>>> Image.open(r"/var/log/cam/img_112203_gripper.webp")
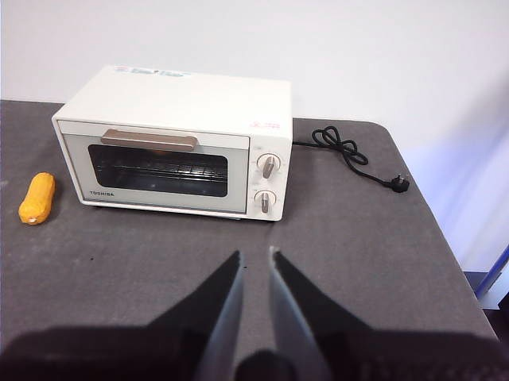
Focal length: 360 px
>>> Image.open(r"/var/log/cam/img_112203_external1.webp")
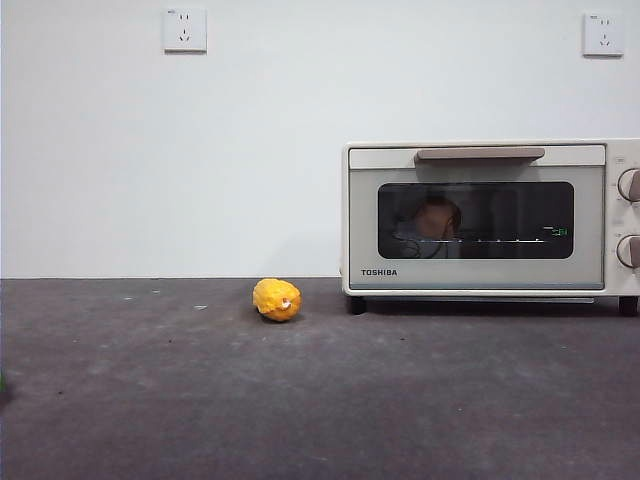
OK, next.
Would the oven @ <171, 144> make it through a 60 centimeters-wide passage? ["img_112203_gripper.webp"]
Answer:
Yes.
